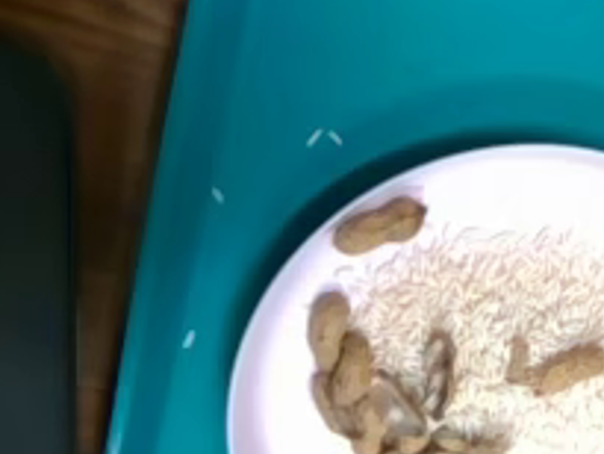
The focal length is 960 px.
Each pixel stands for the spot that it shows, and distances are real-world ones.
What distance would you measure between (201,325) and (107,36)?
9.4 cm

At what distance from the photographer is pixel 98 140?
30.1 centimetres

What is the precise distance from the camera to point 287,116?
29.7 centimetres

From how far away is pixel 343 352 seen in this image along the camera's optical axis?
12.38 inches

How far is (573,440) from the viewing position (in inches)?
12.89

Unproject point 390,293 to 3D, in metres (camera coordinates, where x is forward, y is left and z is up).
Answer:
(0.310, -0.029, -0.021)

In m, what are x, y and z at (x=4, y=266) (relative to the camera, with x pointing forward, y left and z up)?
(0.308, 0.087, -0.012)

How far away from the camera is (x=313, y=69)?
293 mm

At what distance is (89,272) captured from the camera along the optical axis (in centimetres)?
31.3

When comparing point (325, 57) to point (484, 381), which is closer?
point (325, 57)

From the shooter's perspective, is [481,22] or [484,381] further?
[484,381]

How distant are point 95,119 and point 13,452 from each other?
0.11 m

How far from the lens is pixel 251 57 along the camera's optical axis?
291 millimetres

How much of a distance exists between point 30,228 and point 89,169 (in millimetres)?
24

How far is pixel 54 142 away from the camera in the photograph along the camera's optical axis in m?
0.30

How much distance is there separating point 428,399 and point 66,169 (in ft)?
0.44

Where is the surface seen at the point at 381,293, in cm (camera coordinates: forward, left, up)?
(31.1, -2.7, -2.1)

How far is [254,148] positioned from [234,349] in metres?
0.07

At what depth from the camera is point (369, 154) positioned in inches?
11.87

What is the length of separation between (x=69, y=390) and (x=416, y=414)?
0.11 metres
